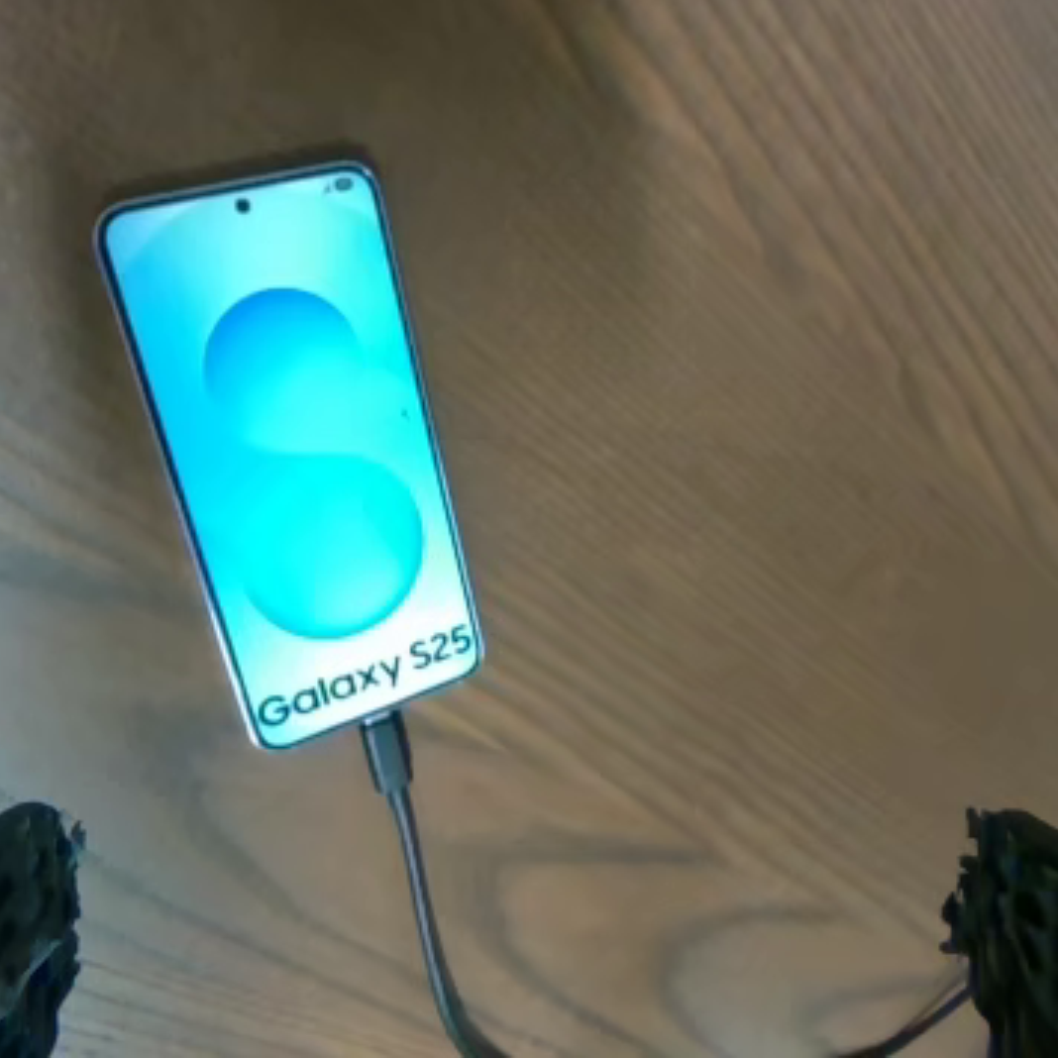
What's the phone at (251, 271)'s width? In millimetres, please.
68 millimetres.
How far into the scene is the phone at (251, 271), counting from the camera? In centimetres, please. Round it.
23 centimetres.
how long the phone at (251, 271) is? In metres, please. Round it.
0.14 metres.
